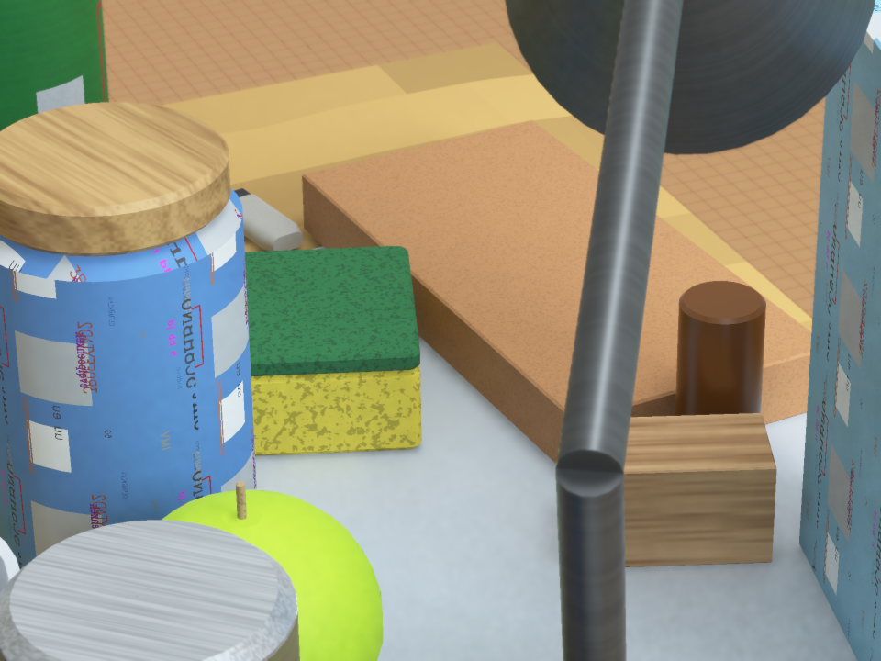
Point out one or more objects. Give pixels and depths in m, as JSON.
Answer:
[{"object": "block", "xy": [698, 490], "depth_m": 0.840}]

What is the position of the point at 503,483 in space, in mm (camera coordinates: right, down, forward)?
(19, 47, 893)

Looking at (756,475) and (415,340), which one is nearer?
(756,475)

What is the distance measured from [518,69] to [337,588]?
460 millimetres

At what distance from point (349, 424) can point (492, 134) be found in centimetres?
19.1

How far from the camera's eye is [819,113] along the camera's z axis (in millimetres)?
2733

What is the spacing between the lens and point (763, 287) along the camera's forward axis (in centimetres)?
100.7

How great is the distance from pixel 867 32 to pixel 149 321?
8.10 inches

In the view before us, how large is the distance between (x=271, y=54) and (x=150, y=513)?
208.3 centimetres

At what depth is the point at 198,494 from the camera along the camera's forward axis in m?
0.815

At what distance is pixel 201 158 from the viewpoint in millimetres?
792

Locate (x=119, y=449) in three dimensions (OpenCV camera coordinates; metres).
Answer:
(-0.088, 0.033, 0.799)

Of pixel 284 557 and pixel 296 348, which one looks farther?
pixel 296 348

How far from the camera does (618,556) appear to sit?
52.1 centimetres

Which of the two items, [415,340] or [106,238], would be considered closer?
[106,238]

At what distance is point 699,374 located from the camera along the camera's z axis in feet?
2.846

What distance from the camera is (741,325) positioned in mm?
858

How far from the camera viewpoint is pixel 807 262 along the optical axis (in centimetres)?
247.3
